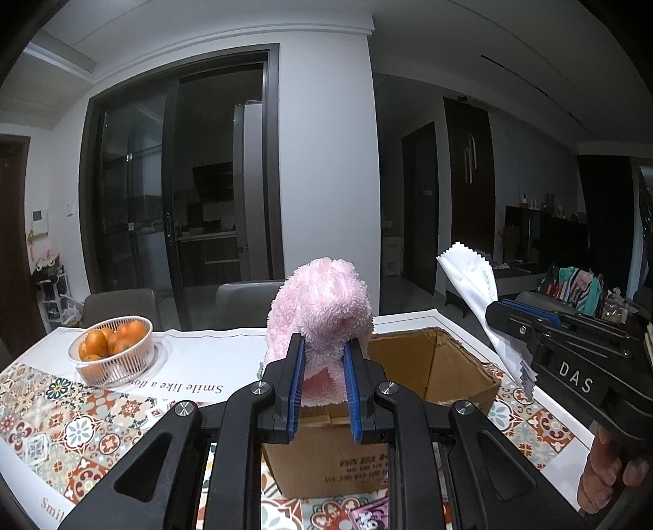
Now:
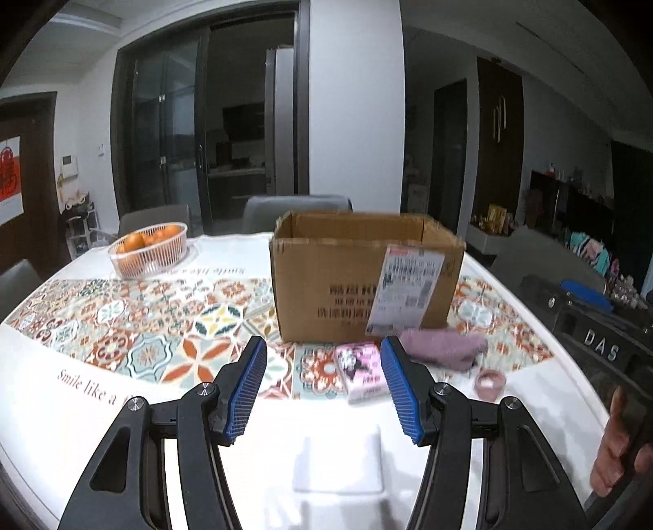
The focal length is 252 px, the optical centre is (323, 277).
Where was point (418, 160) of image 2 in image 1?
[390, 211]
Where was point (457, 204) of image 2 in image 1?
[434, 252]
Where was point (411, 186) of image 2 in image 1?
[385, 240]
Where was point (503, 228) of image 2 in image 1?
hidden
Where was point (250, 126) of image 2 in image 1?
[221, 186]
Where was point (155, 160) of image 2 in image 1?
[124, 223]
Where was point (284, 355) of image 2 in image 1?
[289, 514]
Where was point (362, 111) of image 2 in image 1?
[335, 170]
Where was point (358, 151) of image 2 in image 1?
[333, 214]
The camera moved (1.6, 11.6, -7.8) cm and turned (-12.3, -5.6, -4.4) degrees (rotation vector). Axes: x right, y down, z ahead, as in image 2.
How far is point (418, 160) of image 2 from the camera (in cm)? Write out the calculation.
Same point in image 1: (390, 211)
Lens distortion: too large to triangulate
Estimated depth ≈ 333.6 cm
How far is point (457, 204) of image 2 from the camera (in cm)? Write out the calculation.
Same point in image 1: (434, 252)
Lens distortion: too large to triangulate
Estimated depth ≈ 259.4 cm
